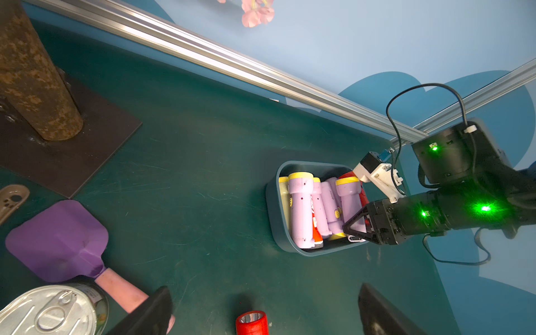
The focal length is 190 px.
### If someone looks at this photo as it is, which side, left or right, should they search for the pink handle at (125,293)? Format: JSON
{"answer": "left"}

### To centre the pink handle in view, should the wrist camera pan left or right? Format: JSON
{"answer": "left"}

